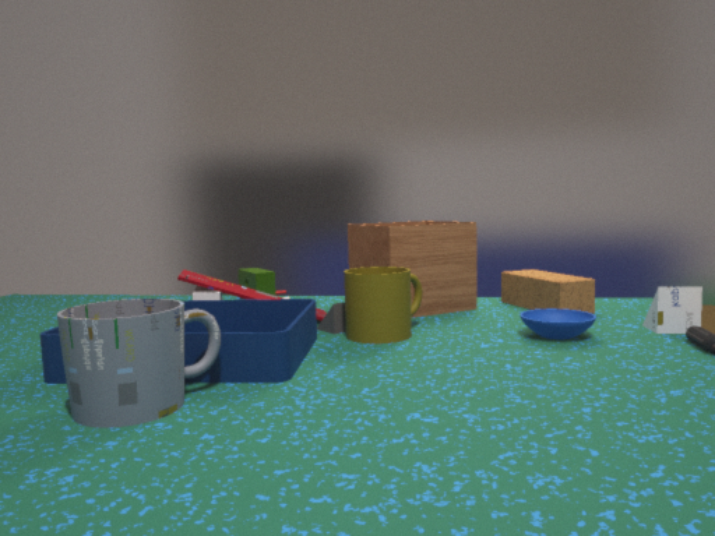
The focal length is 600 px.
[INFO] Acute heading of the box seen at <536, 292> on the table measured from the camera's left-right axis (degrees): 70
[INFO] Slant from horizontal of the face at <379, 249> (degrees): 90
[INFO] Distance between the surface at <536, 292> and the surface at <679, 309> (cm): 19
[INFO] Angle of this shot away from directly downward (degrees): 84
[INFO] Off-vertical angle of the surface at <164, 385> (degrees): 4
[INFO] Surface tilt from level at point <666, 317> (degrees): 90
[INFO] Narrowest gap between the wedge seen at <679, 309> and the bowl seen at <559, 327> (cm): 7
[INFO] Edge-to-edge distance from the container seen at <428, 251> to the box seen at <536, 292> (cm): 6
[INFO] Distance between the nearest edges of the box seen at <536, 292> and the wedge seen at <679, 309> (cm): 9
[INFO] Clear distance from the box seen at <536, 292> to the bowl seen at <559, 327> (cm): 7
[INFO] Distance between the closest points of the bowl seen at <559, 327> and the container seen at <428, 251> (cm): 14
